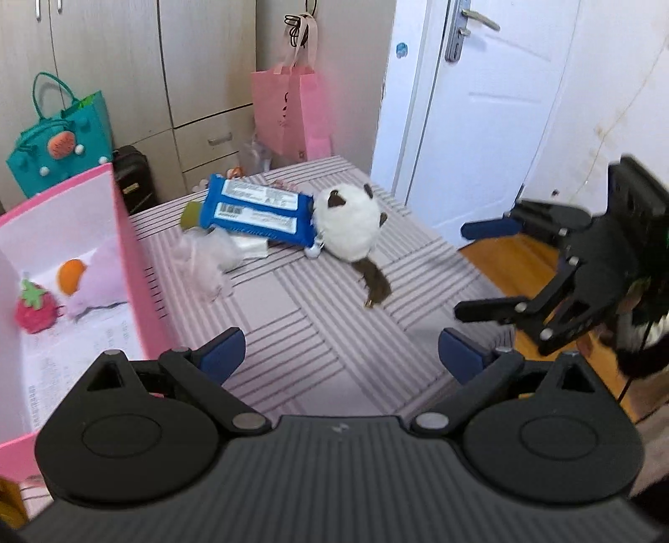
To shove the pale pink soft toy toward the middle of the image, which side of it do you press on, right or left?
left
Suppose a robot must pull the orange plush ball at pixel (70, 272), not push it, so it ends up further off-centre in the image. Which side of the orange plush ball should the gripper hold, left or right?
left
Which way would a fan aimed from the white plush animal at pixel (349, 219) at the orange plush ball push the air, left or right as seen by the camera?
left
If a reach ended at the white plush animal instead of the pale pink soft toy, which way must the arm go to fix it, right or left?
left
